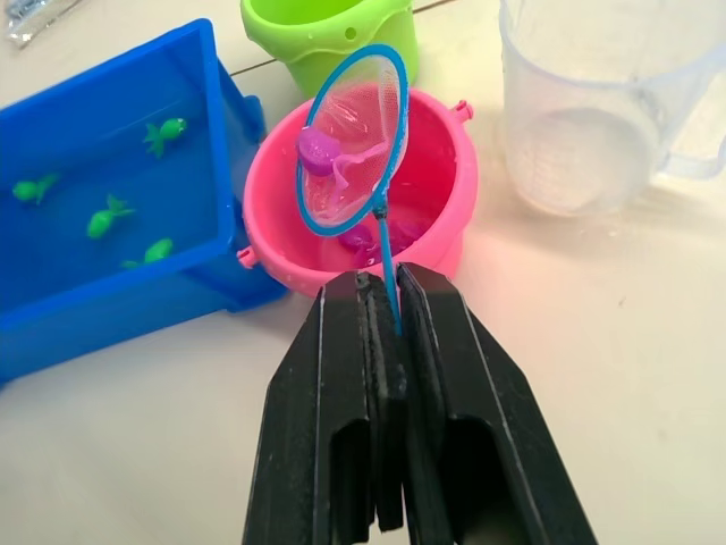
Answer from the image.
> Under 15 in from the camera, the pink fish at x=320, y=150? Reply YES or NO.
YES.
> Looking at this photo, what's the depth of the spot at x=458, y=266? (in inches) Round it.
I'd estimate 10 in.
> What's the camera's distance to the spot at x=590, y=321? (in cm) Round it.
Estimated at 23 cm.
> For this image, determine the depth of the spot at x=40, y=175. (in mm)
That's 380 mm.
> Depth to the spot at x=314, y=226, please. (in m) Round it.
I'd say 0.18 m.
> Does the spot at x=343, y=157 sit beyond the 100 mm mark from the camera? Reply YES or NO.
YES.
